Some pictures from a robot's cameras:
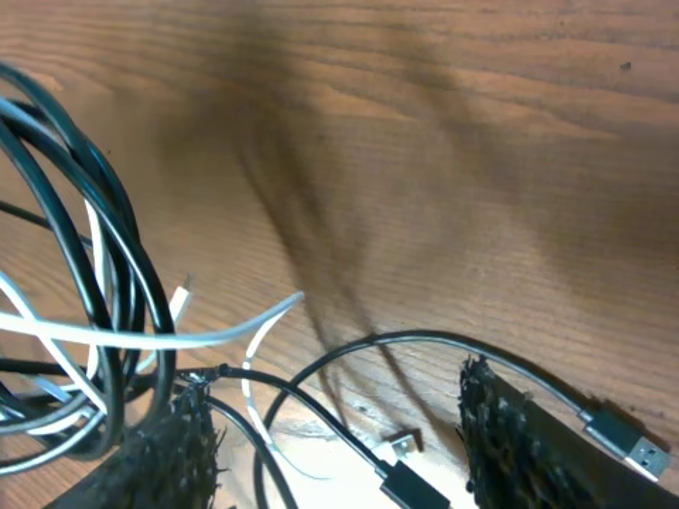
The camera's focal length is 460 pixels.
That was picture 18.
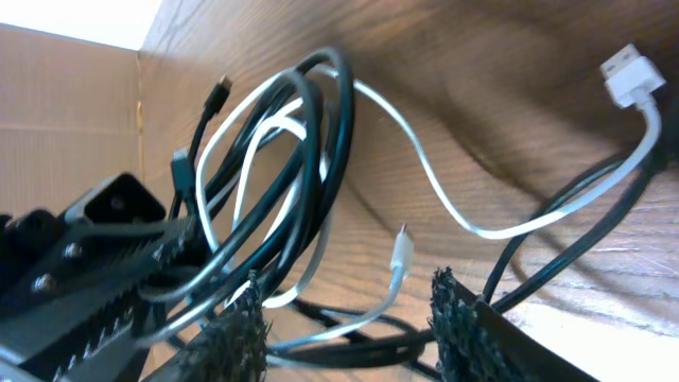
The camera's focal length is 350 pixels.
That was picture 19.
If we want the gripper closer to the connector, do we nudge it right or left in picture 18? Right
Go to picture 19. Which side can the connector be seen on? Right
